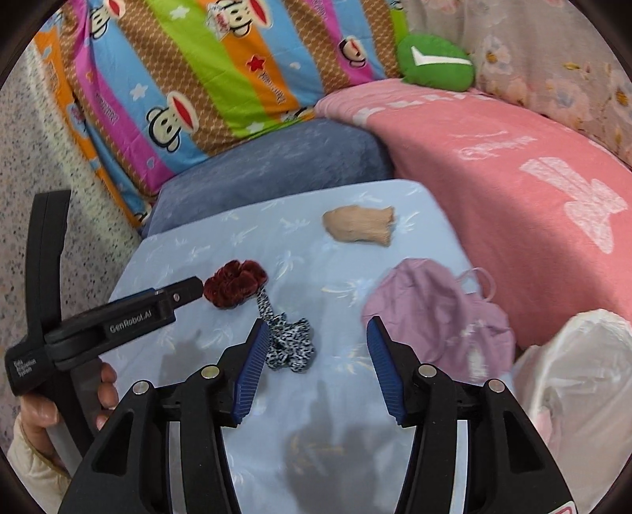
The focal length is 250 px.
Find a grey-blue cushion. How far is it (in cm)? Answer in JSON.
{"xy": [268, 165], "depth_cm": 61.1}
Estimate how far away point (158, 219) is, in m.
0.570
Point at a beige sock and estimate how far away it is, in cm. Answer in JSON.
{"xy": [361, 224], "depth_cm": 29.5}
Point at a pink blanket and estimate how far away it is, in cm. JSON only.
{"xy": [513, 165], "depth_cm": 28.5}
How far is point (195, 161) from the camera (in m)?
0.782
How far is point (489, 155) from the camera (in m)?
0.318
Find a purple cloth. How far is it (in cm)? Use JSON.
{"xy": [438, 312], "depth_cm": 18.1}
